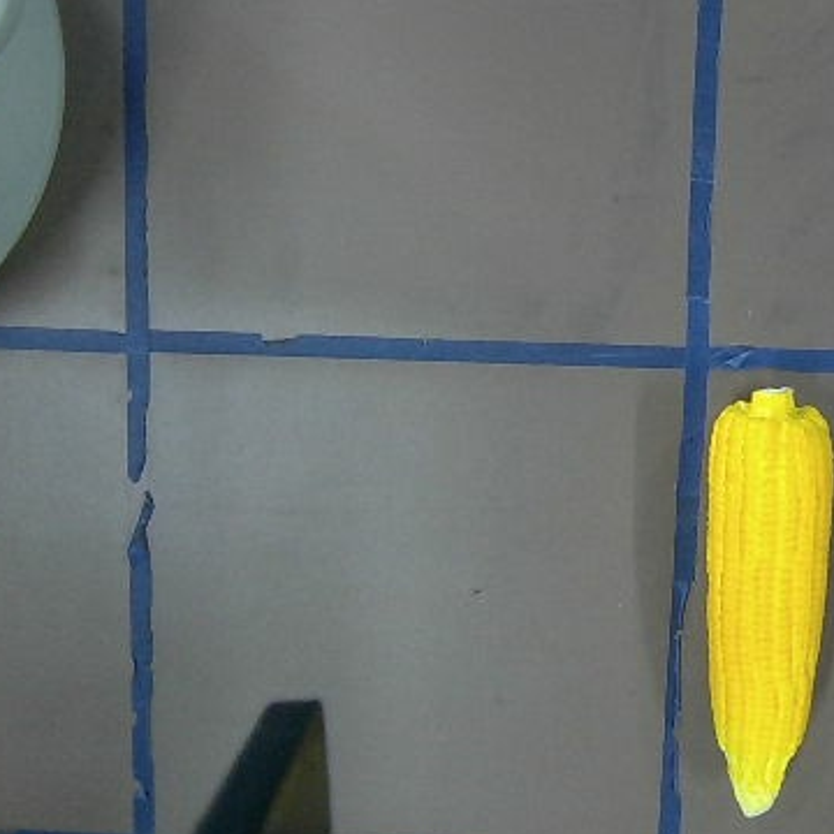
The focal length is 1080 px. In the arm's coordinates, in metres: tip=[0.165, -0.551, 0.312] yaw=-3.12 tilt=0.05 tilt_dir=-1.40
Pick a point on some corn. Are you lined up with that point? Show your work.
Corn: at (772, 480)
Where the gripper would land: (607, 424)
Error right in the picture ≈ 0.064 m
Error up in the picture ≈ -0.017 m
Picture right, in the arm's axes = (cos(yaw), sin(yaw)) = (cos(-3.12), sin(-3.12)) = (-1.000, -0.022)
Picture up, in the arm's axes = (-sin(yaw), cos(yaw)) = (0.022, -1.000)
Move = error right × picture right + error up × picture up = 0.064 × (-1.000, -0.022) + (-0.017) × (0.022, -1.000) = (-0.064, 0.016) m
Target = tip + move = (0.165, -0.551) + (-0.064, 0.016) = (0.101, -0.535) m
Distance to move = √((-0.064)² + 0.016²) = 0.066 m
Lined up (within 0.02 m)? 0.066 ≥ 0.02, so no
